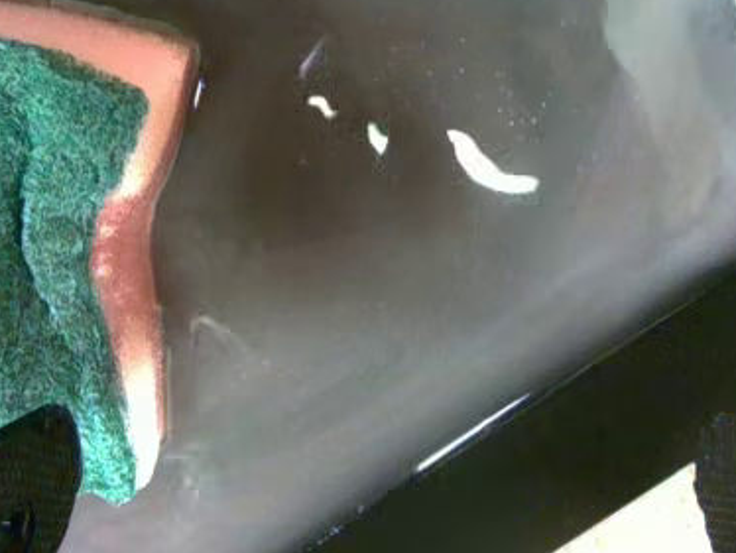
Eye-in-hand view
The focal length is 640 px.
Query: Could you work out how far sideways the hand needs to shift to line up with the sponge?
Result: 5.6 cm left
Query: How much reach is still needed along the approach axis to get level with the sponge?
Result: 2.2 cm
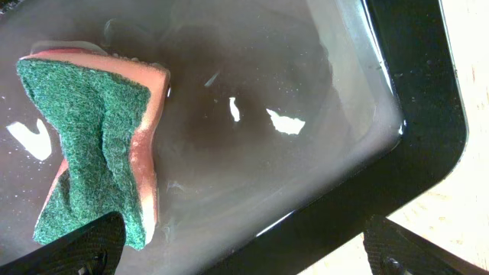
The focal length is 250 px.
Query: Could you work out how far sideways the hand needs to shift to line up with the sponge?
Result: 5.7 cm left
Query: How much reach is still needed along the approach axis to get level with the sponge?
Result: 2.2 cm
